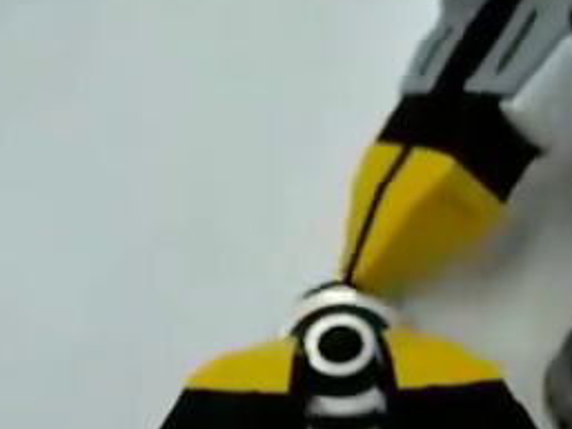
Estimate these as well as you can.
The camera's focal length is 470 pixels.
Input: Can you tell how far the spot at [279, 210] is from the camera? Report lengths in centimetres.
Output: 19.5
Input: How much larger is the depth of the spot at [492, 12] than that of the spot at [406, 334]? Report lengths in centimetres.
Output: 3.3
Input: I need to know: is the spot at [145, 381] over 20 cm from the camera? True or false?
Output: False
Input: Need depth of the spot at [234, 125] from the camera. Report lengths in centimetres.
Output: 23.9
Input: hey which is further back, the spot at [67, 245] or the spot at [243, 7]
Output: spot at [243, 7]
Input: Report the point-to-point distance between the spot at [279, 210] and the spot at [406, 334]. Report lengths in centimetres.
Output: 9.0
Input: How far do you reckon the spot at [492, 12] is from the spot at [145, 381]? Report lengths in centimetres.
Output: 18.0
